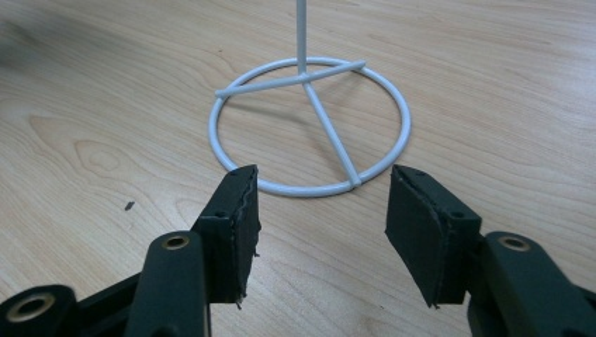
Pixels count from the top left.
front-most of the surface at x=17, y=70, the surface at x=429, y=142 ... the surface at x=429, y=142
measured depth of the surface at x=125, y=84 ... 24.9 centimeters
depth to the surface at x=16, y=169 ... 19.7 centimeters
